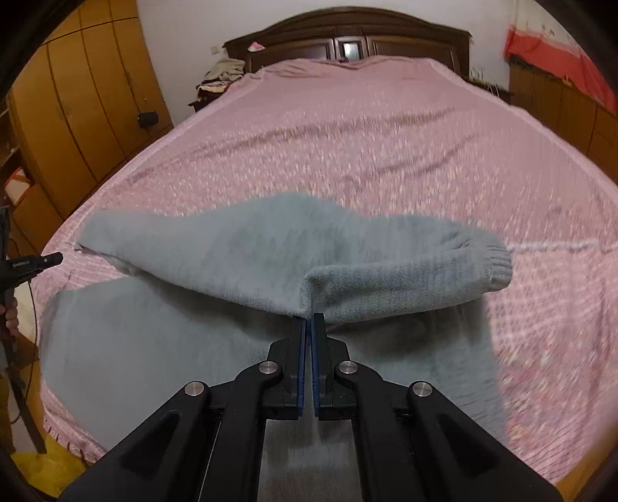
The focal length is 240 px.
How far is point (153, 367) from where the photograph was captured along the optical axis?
0.139 meters

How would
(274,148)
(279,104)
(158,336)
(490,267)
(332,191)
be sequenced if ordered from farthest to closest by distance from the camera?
(279,104) → (274,148) → (332,191) → (158,336) → (490,267)

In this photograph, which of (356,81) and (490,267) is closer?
(490,267)

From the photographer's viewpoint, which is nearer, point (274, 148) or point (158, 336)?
point (158, 336)

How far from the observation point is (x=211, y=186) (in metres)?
0.295

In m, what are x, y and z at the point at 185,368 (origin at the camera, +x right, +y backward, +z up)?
(-0.085, -0.136, -0.077)

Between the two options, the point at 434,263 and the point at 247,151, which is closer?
the point at 434,263

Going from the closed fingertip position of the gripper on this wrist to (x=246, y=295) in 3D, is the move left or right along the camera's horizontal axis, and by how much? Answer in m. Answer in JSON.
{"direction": "left", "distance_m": 0.038}

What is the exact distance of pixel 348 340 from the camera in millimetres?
135

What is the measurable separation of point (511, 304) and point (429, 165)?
191 millimetres

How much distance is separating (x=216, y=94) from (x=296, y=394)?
1.962 m

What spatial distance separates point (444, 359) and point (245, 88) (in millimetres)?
1573

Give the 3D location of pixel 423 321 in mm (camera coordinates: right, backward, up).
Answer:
(70, -132, -39)

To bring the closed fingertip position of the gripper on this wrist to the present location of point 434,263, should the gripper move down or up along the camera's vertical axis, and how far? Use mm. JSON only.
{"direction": "up", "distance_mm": 34}

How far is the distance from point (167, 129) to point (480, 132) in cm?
265.6

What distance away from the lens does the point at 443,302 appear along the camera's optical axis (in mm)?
105

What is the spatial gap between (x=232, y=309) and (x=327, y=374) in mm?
105

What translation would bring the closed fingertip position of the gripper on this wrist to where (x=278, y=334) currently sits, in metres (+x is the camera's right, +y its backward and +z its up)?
(-0.020, -0.013, -0.011)

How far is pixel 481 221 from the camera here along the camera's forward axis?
17.8 centimetres

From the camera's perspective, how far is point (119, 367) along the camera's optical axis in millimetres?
140

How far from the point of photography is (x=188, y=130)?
0.672 meters

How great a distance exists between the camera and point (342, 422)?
0.107 metres

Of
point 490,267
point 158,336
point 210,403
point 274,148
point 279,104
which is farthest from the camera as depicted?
point 279,104

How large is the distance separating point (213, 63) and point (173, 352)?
7.980 feet

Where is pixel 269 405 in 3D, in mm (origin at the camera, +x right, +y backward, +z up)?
(-12, -63, -46)

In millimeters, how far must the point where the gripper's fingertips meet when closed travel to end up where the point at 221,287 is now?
60

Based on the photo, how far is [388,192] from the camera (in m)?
0.227
